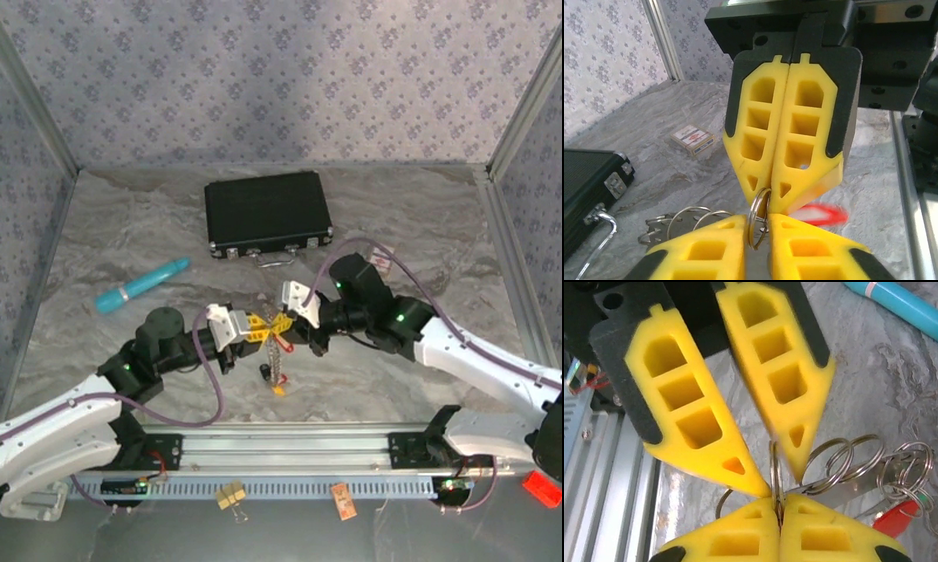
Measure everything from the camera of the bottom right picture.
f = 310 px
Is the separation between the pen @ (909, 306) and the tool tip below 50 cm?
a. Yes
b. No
a

